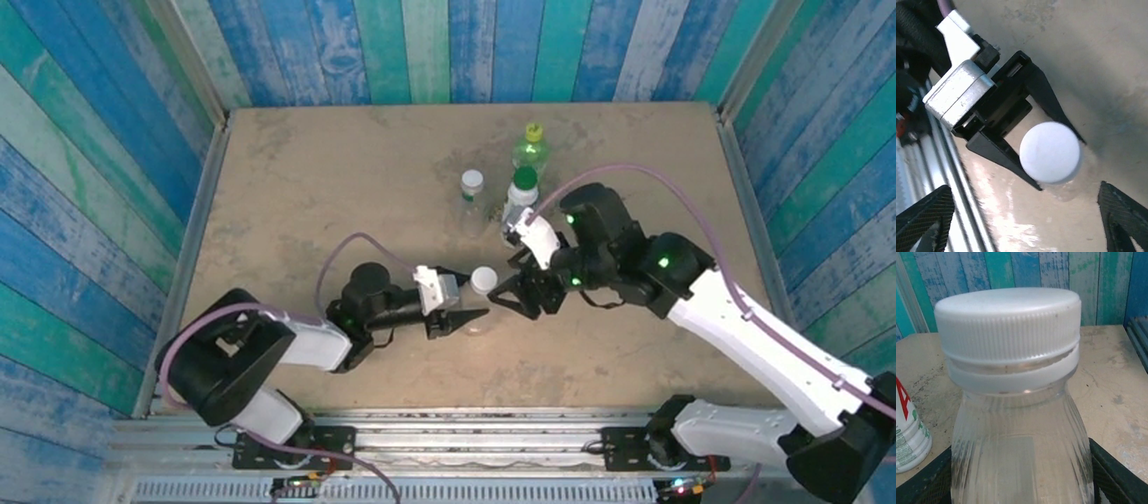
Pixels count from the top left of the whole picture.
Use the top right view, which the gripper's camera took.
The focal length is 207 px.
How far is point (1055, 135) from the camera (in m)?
0.129
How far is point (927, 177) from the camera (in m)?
0.380
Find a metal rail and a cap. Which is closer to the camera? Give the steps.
Metal rail: at (953, 173), depth ≈ 37.2 cm
Cap: at (1051, 152), depth ≈ 12.8 cm
Depths: 12.8 < 37.2
Closer to the camera: cap
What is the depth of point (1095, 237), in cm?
27.8
